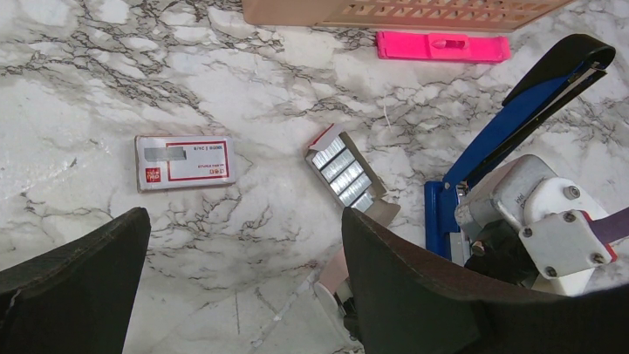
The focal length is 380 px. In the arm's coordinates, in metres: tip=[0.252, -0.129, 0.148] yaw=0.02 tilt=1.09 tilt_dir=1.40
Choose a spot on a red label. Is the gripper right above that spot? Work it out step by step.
Red label: pixel (152, 172)
Spot straight below the gripper: (189, 226)
Gap right in the picture ≈ -0.029 m
Gap up in the picture ≈ 0.037 m
Picture right, in the arm's axes = (cos(yaw), sin(yaw)) = (cos(0.02), sin(0.02)) = (1.000, 0.020)
Picture up, in the arm's axes = (-sin(yaw), cos(yaw)) = (-0.020, 1.000)
Move = gap right × picture right + gap up × picture up = -0.029 × (1.000, 0.020) + 0.037 × (-0.020, 1.000) = (-0.030, 0.036) m
Target = tip + move = (0.252, -0.129) + (-0.030, 0.036) = (0.222, -0.093) m
Distance to move = √((-0.030)² + 0.036²) = 0.047 m
Lined up (within 0.02 m)? 0.047 ≥ 0.02, so no
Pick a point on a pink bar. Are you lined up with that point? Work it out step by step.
Pink bar: pixel (434, 46)
Spot straight below the gripper: (189, 226)
Gap right in the picture ≈ 0.229 m
Gap up in the picture ≈ 0.173 m
Picture right, in the arm's axes = (cos(yaw), sin(yaw)) = (cos(0.02), sin(0.02)) = (1.000, 0.020)
Picture up, in the arm's axes = (-sin(yaw), cos(yaw)) = (-0.020, 1.000)
Move = gap right × picture right + gap up × picture up = 0.229 × (1.000, 0.020) + 0.173 × (-0.020, 1.000) = (0.226, 0.178) m
Target = tip + move = (0.252, -0.129) + (0.226, 0.178) = (0.478, 0.049) m
Distance to move = √(0.226² + 0.178²) = 0.288 m
Lined up (within 0.02 m)? 0.288 ≥ 0.02, so no
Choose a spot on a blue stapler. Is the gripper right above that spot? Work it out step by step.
Blue stapler: pixel (570, 67)
Spot straight below the gripper: (189, 226)
Gap right in the picture ≈ 0.222 m
Gap up in the picture ≈ 0.099 m
Picture right, in the arm's axes = (cos(yaw), sin(yaw)) = (cos(0.02), sin(0.02)) = (1.000, 0.020)
Picture up, in the arm's axes = (-sin(yaw), cos(yaw)) = (-0.020, 1.000)
Move = gap right × picture right + gap up × picture up = 0.222 × (1.000, 0.020) + 0.099 × (-0.020, 1.000) = (0.220, 0.103) m
Target = tip + move = (0.252, -0.129) + (0.220, 0.103) = (0.472, -0.026) m
Distance to move = √(0.220² + 0.103²) = 0.243 m
Lined up (within 0.02 m)? 0.243 ≥ 0.02, so no
